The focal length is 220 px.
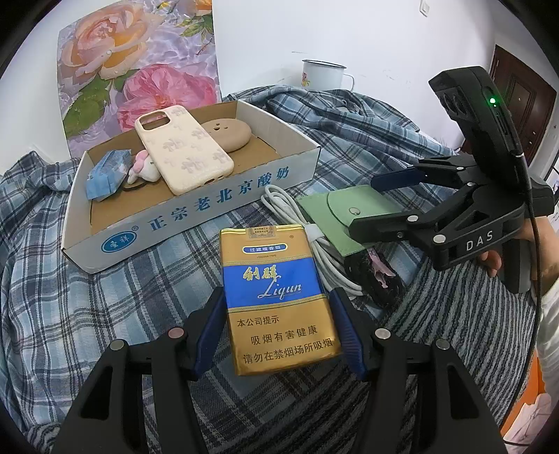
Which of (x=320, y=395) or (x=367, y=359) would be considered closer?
(x=367, y=359)

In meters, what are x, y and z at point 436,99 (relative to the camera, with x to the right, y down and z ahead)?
(1.012, -0.880, 0.894)

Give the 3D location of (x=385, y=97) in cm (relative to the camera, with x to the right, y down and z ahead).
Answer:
(44.9, -58.8, 69.3)

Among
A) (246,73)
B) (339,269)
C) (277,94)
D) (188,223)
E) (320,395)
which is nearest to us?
(320,395)

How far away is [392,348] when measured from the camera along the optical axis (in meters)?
0.063

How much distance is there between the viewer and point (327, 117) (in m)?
0.299

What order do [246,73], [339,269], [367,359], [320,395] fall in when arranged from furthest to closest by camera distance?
[246,73]
[339,269]
[320,395]
[367,359]

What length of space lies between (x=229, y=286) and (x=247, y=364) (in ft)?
0.133

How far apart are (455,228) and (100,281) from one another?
0.800 feet

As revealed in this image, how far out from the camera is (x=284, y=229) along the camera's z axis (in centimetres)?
13.5

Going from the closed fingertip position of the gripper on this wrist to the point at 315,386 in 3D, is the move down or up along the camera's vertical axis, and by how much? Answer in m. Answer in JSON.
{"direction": "down", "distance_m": 0.053}

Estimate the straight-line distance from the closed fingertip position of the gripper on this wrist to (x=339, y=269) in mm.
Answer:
42

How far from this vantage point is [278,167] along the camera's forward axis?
0.568 ft

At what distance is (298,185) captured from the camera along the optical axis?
21.1 cm

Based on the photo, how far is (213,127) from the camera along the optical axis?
25.2 cm

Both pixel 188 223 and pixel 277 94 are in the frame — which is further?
pixel 277 94

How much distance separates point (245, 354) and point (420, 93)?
1337mm

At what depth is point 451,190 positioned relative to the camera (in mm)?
213

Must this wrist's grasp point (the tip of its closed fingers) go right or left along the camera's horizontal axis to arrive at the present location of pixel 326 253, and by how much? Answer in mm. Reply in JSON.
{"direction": "right", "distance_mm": 33}

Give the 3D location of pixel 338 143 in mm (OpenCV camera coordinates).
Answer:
(77, -121, 257)

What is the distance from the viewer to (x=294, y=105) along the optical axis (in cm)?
29.2

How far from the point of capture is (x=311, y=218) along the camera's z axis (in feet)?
0.522

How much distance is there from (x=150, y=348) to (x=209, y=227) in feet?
0.387

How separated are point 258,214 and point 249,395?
0.452ft

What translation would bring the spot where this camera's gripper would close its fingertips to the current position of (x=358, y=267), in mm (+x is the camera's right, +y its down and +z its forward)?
(52, -14, 2)

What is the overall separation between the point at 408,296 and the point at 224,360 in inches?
5.13

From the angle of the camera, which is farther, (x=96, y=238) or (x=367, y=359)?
(x=96, y=238)
